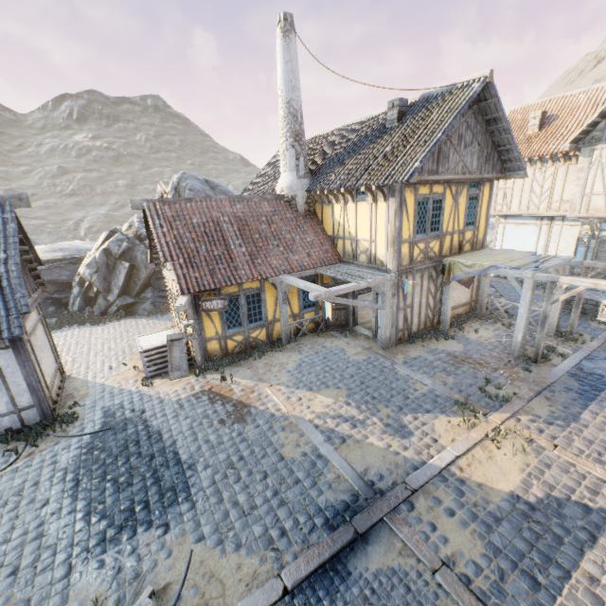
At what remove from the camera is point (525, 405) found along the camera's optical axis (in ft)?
26.6

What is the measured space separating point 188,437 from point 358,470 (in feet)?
14.0

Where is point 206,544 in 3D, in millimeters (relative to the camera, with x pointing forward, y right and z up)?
(5254, -1666, -4195)

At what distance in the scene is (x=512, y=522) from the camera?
5316 millimetres

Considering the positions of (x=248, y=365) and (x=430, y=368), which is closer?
(x=430, y=368)

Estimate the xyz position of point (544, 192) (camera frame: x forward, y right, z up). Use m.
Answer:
(16.14, 12.89, 5.88)

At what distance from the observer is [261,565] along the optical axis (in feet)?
16.1

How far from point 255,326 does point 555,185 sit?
17.0m

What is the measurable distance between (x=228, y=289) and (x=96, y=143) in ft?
301

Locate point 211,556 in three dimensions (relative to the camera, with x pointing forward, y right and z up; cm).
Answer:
(508, -153, -424)

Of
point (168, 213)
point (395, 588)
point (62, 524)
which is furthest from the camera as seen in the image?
point (168, 213)

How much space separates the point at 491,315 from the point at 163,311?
53.1 feet

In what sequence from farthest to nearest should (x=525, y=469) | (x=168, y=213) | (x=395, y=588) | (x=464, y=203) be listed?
(x=464, y=203) > (x=168, y=213) > (x=525, y=469) > (x=395, y=588)

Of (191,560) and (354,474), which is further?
(354,474)

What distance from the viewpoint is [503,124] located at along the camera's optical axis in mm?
10547

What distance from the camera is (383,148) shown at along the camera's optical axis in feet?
35.0

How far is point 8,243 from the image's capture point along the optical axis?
304 inches

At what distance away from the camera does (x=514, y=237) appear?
18.5 meters

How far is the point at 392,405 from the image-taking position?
8.41 metres

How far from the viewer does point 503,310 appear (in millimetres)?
14297

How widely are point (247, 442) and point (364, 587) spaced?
3758mm

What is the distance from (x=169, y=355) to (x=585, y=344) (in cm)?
1503
